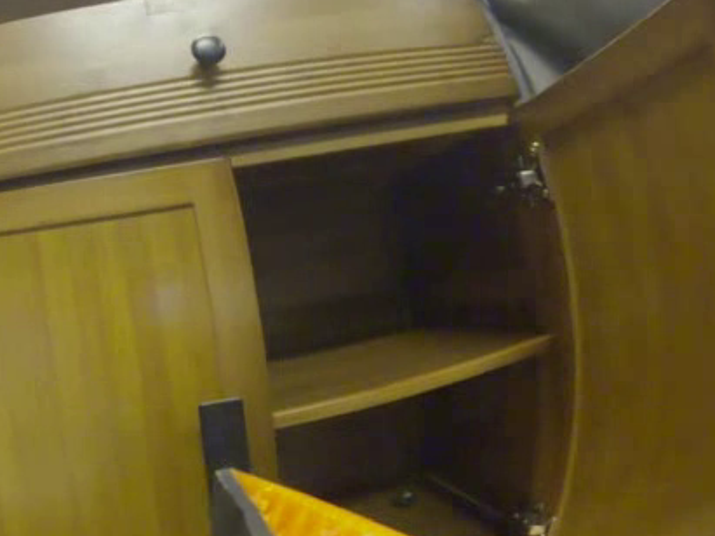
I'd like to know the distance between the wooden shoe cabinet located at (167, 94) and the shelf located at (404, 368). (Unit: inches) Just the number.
13.2
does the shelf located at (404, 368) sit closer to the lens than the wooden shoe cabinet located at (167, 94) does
No
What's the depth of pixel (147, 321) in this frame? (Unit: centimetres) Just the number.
35.3
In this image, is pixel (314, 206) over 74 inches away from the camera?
No
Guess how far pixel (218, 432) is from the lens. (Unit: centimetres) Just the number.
35.3
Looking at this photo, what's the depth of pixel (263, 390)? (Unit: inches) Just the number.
15.1
